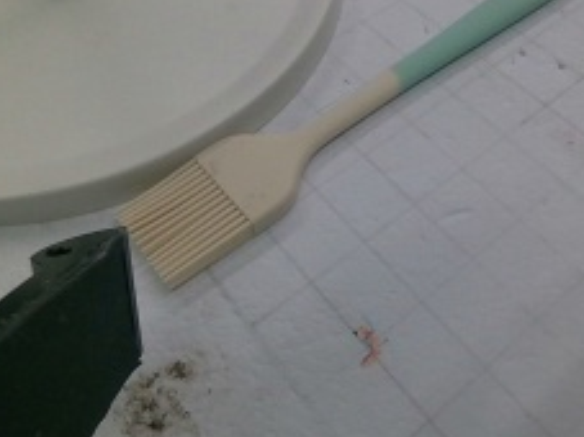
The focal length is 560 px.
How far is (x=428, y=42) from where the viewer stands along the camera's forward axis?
0.625ft

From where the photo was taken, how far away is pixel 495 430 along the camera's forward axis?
0.421 feet

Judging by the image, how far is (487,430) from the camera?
129 mm

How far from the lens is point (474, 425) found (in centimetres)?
13.0

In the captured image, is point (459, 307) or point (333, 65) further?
point (333, 65)

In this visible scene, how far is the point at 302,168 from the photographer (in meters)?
0.170

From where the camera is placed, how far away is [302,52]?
0.613 ft

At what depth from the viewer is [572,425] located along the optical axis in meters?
0.126

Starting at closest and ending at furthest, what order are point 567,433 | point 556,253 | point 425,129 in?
point 567,433
point 556,253
point 425,129

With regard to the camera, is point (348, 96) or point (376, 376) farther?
point (348, 96)

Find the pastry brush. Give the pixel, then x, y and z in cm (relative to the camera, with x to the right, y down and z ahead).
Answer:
[317,142], at (0.8, -2.4, 17.4)

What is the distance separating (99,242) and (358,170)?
9.6 centimetres

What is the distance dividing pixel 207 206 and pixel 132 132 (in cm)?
3.6

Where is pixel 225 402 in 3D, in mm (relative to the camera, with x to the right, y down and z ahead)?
(-16, 46, 140)

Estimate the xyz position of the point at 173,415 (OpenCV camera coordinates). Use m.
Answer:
(-0.029, 0.048, 0.140)

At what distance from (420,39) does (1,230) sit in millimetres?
151

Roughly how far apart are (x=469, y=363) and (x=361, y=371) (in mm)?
27

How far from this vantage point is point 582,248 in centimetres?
14.9
